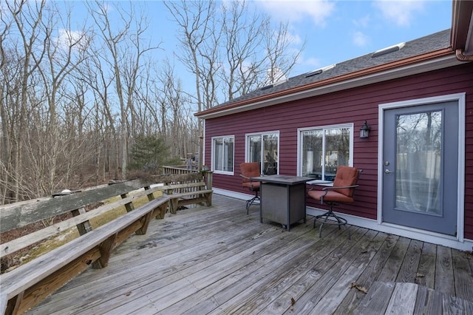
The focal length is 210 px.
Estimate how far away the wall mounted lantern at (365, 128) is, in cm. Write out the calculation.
Opposite edges: (366, 120), (362, 138)
True span ≈ 30.6 cm
Span in the image = √((366 - 362)² + (138 - 120)²) = 18 px
Distance = focal length · true span / span in the image = 210 · 30.6 / 18 = 357.0 cm
